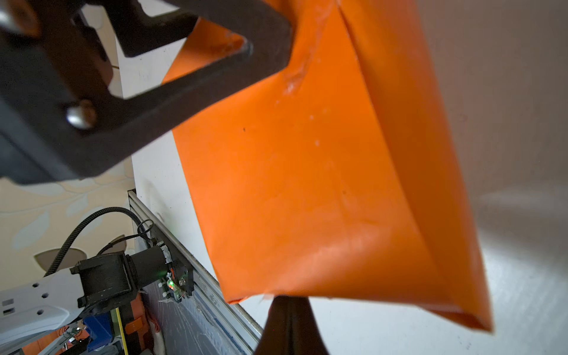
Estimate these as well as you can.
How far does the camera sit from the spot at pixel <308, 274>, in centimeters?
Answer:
7.5 centimeters.
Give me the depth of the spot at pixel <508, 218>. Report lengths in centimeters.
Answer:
9.7 centimeters.
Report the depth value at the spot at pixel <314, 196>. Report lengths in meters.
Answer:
0.074 meters.
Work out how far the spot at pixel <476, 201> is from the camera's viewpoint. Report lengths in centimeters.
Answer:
10.3 centimeters.
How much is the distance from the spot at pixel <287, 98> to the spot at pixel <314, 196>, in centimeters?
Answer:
3.7 centimeters.
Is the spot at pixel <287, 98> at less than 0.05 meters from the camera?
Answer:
No.
